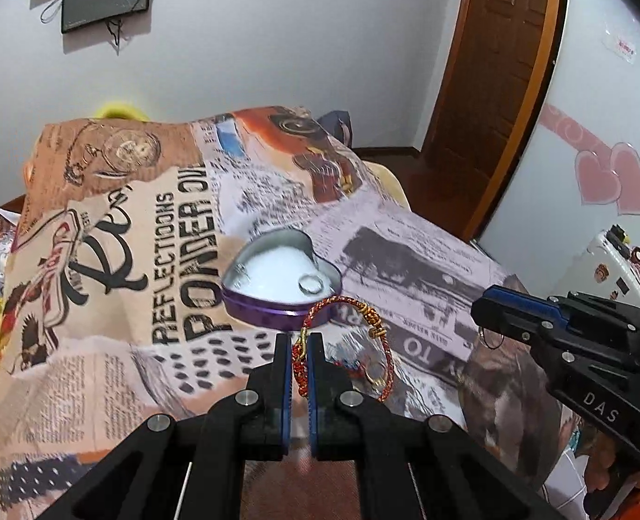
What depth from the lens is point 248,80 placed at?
1.198 meters

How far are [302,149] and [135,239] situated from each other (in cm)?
45.7

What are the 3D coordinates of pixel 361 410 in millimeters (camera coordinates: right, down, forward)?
(12, 43, 73)

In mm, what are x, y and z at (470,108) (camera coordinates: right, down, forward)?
(1047, -1041, 1562)

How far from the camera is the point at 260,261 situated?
26.8 cm

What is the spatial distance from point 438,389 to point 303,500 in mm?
134

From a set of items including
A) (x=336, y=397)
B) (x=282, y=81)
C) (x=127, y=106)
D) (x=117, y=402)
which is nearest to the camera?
(x=336, y=397)

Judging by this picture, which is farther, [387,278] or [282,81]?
[282,81]

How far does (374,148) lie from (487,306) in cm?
204.2

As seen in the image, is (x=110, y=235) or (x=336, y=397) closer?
(x=336, y=397)

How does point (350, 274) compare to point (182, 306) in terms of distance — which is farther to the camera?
point (350, 274)

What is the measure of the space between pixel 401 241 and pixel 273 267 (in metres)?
0.160

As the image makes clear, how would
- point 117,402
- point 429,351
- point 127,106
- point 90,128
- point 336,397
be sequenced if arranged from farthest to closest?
point 127,106, point 90,128, point 429,351, point 117,402, point 336,397

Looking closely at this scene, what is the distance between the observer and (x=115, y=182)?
15.35 inches

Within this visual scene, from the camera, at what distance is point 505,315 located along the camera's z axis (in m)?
0.132

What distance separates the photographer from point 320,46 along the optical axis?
4.041ft

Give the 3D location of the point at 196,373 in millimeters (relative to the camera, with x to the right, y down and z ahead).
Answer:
(-90, 83, 183)

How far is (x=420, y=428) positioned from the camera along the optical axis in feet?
0.222

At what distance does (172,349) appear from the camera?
19.8 centimetres

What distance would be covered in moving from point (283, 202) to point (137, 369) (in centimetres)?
26.8

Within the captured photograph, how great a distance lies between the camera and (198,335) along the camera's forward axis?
21.4 cm

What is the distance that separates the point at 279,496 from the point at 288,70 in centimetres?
161.7

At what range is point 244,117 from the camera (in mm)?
688
